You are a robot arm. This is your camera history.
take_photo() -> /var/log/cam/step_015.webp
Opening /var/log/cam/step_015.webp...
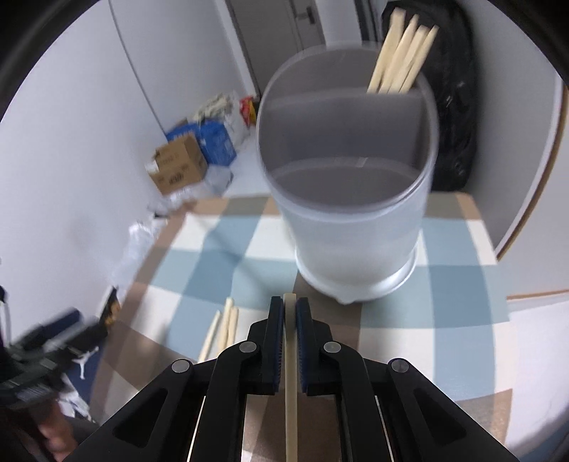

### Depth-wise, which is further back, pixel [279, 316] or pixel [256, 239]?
Pixel [256, 239].

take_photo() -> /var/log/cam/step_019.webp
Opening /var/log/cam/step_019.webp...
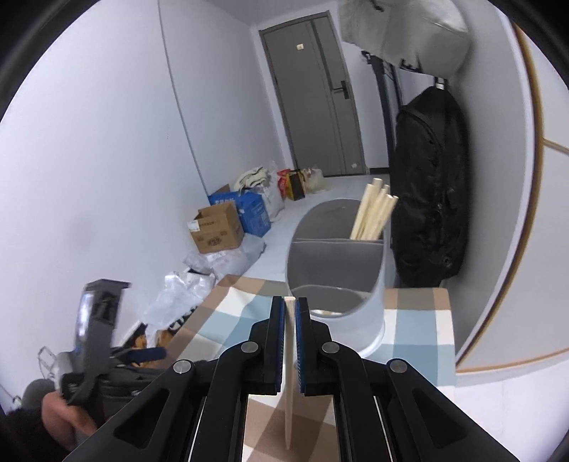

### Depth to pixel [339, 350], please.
Around 3.0 inches.

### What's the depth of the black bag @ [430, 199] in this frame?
Around 13.2 inches.

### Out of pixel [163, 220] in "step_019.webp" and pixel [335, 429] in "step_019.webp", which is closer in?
Pixel [335, 429] in "step_019.webp".

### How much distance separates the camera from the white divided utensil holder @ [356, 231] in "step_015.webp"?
Around 4.4 inches.

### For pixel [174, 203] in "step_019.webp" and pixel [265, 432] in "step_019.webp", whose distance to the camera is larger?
Pixel [174, 203] in "step_019.webp".

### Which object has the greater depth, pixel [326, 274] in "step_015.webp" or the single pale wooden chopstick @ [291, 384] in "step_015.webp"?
Pixel [326, 274] in "step_015.webp".

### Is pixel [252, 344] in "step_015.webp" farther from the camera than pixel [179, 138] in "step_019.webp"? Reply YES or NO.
NO.

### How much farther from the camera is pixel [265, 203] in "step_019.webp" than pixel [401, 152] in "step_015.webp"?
56.0 inches.

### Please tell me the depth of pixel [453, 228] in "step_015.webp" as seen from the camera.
Around 7.6 inches.

